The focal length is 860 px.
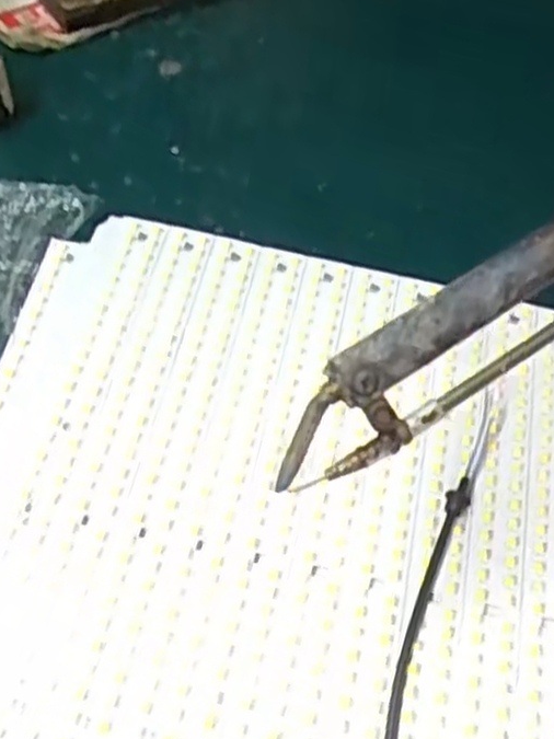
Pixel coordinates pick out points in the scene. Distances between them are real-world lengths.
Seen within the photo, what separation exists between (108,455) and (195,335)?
0.056 meters

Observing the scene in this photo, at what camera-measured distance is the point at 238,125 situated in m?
0.402

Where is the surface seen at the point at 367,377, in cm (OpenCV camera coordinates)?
(2.0, 0.2, 19.3)

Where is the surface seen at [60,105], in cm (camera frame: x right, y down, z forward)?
(-9.6, -11.7, 39.3)

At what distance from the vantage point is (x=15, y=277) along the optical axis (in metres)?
0.339

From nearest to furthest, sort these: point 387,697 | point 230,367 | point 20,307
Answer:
1. point 387,697
2. point 230,367
3. point 20,307

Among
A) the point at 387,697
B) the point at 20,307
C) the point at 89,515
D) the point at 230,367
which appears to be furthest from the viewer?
the point at 20,307

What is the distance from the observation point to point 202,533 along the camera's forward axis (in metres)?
0.264

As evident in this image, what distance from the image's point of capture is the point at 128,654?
24.2cm

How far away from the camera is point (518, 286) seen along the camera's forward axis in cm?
19.6

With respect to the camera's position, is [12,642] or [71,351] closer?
[12,642]

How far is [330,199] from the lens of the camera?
38.5cm

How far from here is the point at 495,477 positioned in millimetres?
285

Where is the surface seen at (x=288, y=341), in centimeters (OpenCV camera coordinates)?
(0.4, -1.0, 30.9)

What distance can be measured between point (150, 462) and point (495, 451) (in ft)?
0.382

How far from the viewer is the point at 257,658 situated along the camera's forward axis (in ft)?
0.800

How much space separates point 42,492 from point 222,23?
0.270 metres

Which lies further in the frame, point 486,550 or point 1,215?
point 1,215

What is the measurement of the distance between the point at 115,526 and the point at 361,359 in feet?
0.360

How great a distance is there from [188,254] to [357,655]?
0.160m

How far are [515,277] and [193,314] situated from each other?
14.4cm

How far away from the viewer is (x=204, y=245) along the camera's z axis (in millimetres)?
330

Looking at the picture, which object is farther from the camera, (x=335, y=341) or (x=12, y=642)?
(x=335, y=341)
